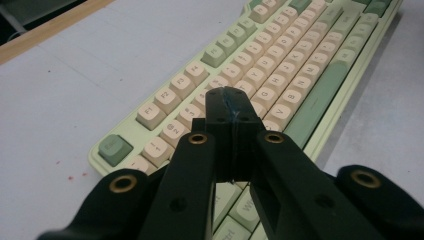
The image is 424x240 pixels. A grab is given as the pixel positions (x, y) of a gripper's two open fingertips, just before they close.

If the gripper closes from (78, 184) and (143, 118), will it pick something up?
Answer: No

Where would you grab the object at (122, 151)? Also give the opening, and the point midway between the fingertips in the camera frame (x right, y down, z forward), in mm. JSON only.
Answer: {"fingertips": [[91, 170], [129, 128]], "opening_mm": 40, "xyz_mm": [-76, 21, 162]}

